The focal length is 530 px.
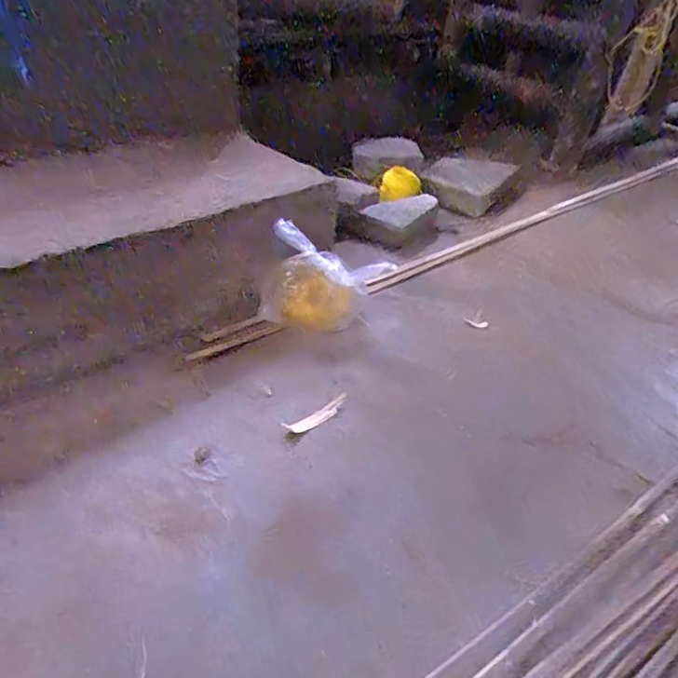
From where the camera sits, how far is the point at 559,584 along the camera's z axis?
0.56 meters

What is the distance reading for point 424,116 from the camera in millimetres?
1287

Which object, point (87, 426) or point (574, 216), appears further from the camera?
point (574, 216)

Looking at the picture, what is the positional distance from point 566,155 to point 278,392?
104.2 cm

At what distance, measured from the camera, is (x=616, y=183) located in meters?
1.51

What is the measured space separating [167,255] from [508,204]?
3.164 ft

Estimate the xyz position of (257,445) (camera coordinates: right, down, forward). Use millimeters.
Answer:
(-109, 142, 705)

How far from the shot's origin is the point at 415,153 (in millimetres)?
1379

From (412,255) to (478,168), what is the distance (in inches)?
13.80

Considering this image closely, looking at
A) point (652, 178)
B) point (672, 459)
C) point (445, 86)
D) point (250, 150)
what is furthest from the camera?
point (652, 178)

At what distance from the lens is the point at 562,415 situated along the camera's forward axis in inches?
30.22

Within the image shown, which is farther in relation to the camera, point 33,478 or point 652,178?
point 652,178

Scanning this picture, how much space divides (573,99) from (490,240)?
1.402 ft

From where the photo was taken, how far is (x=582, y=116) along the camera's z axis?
51.37 inches

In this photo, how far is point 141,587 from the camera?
0.56 metres

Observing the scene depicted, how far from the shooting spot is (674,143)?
1.96 m

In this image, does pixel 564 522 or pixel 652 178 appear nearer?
pixel 564 522

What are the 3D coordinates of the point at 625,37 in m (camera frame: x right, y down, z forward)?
(0.654, -0.688, 1.206)

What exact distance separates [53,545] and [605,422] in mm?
729

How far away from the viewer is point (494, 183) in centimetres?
138.0

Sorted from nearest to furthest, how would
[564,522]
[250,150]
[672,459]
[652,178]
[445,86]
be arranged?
[564,522]
[672,459]
[250,150]
[445,86]
[652,178]

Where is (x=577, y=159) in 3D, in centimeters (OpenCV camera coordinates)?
(61.6, -46.3, 136.4)

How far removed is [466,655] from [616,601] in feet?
0.60
